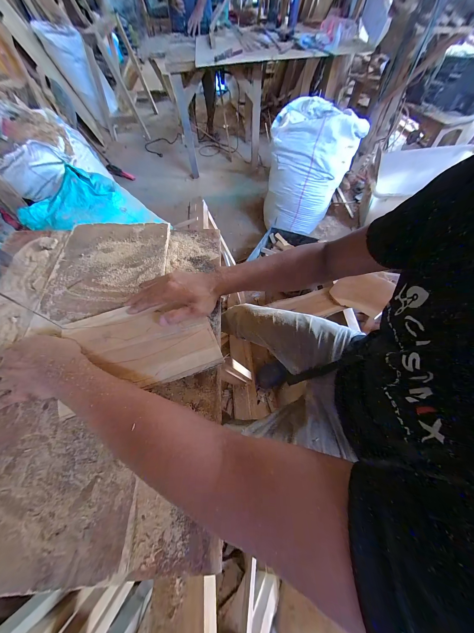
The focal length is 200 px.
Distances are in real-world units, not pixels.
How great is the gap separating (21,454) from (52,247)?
0.42m

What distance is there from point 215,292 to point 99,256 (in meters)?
0.31

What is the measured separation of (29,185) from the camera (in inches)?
39.30

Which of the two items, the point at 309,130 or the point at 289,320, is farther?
the point at 309,130

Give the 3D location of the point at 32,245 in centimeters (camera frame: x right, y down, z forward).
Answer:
(-48.3, -16.7, 47.0)

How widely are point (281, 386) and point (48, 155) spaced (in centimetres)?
162.2

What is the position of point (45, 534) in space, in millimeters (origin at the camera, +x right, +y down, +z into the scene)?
(-234, 265, 243)

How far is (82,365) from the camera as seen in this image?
0.26 meters

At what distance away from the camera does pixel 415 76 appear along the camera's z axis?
113.0cm

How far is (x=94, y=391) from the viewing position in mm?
232

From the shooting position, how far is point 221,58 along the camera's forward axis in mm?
1166

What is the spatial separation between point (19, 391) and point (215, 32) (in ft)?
7.56

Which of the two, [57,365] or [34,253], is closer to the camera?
[57,365]

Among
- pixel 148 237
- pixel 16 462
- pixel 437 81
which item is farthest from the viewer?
pixel 437 81

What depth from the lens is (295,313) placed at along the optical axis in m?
0.65

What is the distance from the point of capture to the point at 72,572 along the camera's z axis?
0.23 metres

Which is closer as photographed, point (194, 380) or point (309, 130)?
point (194, 380)

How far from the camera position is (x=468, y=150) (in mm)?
1209

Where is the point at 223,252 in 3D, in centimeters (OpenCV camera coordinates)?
(-8.0, -38.2, 118.7)

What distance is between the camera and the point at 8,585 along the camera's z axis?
22.2 cm

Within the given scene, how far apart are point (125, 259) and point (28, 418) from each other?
1.072 feet

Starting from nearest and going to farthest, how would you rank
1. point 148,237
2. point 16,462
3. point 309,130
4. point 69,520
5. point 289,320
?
point 69,520 < point 16,462 < point 148,237 < point 289,320 < point 309,130

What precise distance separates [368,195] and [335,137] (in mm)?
474
